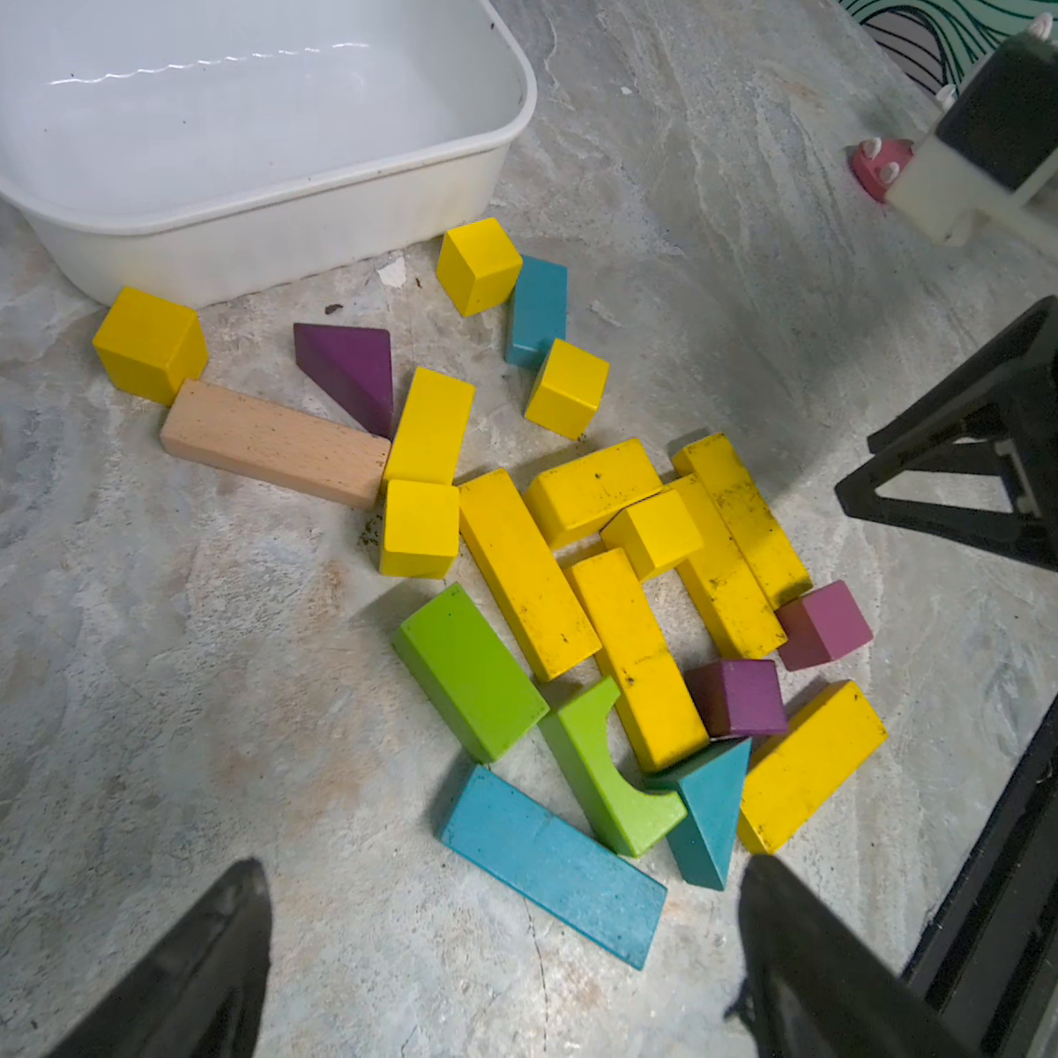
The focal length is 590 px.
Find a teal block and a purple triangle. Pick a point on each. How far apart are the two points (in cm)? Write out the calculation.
Teal block: pixel (501, 831), depth ≈ 22.5 cm
Purple triangle: pixel (342, 358), depth ≈ 25.8 cm
Gap in the image plane ≈ 19.0 cm
Depth gap = 25.8 - 22.5 = 3.3 cm
Distance = √(gap in the image plane² + depth gap²) = √(19.0² + 3.3²) = 19.3 cm
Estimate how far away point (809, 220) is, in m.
0.43
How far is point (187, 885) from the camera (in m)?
0.21
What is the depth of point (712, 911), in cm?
24.8
